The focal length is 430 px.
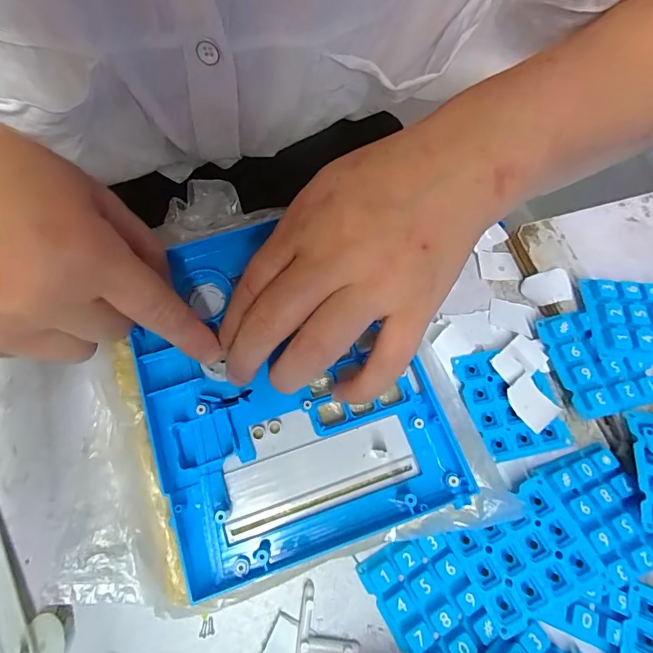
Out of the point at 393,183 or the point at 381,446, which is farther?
the point at 381,446

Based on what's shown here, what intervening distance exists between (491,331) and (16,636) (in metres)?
0.292

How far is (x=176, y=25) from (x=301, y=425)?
195 millimetres

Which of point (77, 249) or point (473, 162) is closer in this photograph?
point (77, 249)

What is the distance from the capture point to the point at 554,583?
0.227m

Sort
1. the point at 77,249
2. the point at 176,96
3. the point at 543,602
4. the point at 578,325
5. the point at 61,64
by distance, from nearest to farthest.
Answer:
the point at 77,249
the point at 61,64
the point at 176,96
the point at 543,602
the point at 578,325

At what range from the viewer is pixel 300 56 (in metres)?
0.200

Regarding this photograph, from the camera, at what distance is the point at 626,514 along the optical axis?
0.791 feet

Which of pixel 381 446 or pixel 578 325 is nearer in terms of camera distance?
pixel 381 446

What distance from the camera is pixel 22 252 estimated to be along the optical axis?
138mm

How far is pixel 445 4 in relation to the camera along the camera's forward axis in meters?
0.241

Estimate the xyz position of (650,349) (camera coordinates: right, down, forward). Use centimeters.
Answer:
(17.3, 1.1, 25.4)

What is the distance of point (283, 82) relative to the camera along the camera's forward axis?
208 millimetres

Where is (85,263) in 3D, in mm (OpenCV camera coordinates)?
(-87, -23, 147)

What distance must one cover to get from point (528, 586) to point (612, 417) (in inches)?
4.07

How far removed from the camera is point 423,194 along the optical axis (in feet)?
0.603

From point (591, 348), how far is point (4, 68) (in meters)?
0.337

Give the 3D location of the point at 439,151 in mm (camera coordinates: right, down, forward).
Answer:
(48, -76, 189)

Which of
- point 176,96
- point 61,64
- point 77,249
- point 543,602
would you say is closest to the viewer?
point 77,249

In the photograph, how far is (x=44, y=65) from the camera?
0.576 feet

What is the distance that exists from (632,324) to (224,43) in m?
0.259

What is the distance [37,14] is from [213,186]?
4.53 inches

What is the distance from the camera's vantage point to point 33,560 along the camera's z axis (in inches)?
8.37
